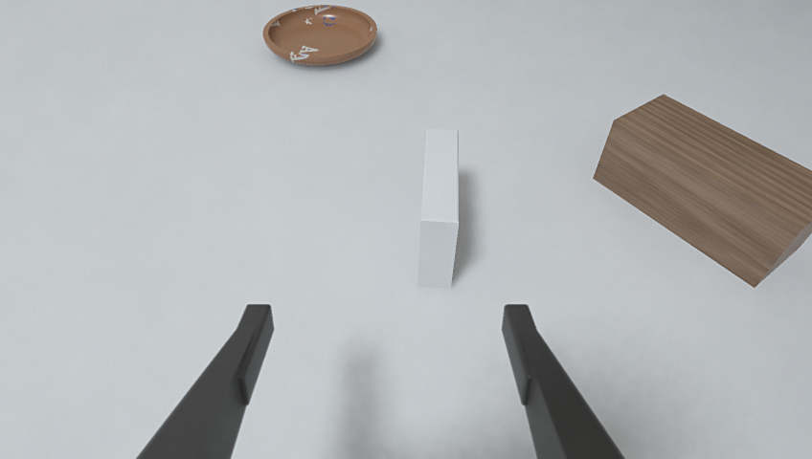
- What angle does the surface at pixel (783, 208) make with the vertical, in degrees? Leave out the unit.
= 90
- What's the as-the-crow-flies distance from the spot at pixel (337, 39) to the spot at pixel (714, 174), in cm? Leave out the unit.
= 29
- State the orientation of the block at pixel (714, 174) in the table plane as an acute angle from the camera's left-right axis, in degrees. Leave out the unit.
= 54
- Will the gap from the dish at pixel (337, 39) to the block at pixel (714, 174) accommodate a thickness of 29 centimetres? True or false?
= False.
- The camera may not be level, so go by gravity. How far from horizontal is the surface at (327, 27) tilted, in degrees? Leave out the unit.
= 1
